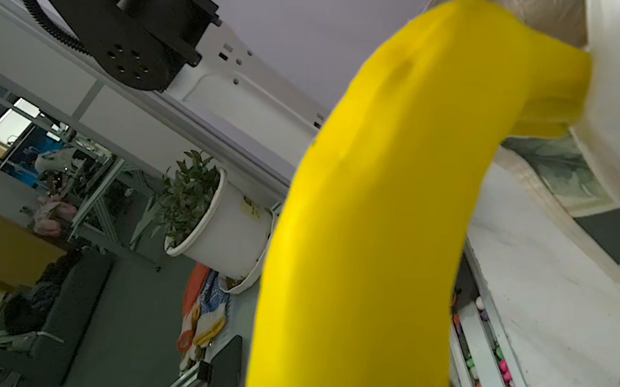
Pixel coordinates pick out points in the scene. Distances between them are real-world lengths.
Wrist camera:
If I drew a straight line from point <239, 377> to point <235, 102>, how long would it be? roughly 47.4 cm
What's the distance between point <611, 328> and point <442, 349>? roughly 35.6 cm
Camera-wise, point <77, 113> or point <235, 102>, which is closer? point <235, 102>
